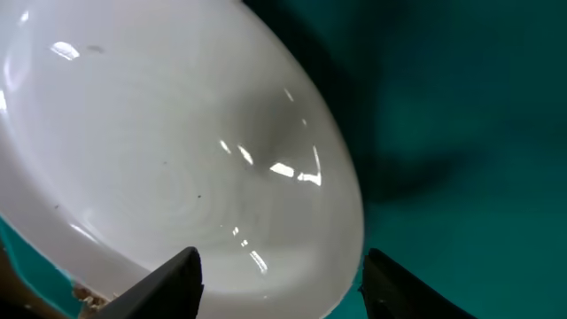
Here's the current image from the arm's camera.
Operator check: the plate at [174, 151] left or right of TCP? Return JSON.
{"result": "left"}
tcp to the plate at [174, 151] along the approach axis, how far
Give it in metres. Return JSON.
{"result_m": 0.035}
